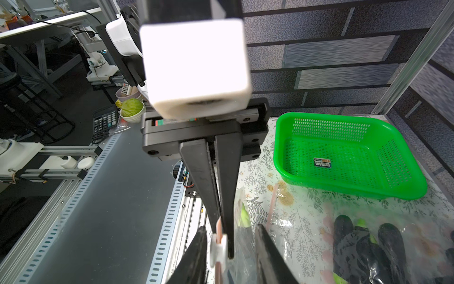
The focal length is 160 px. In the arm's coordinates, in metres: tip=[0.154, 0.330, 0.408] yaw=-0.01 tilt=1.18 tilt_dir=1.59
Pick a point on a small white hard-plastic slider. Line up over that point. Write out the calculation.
Small white hard-plastic slider: pixel (217, 248)
Spot straight below the gripper: (230, 236)
Gap right in the picture ≈ -0.008 m
Gap up in the picture ≈ -0.006 m
Picture right, in the arm's axes = (cos(yaw), sin(yaw)) = (cos(-0.01), sin(-0.01)) = (1.000, -0.010)
Picture up, in the arm's axes = (-sin(yaw), cos(yaw)) = (0.010, 1.000)
Move = gap right · picture right + gap up · picture up = -0.008 · (1.000, -0.010) + (-0.006) · (0.010, 1.000) = (-0.008, -0.006) m
Target = tip + move = (0.154, 0.330) + (-0.008, -0.006) = (0.146, 0.324) m
Distance to move = √((-0.008)² + (-0.006)²) = 0.010 m
Lined up before the move (within 0.02 m)? 0.010 < 0.02, so yes
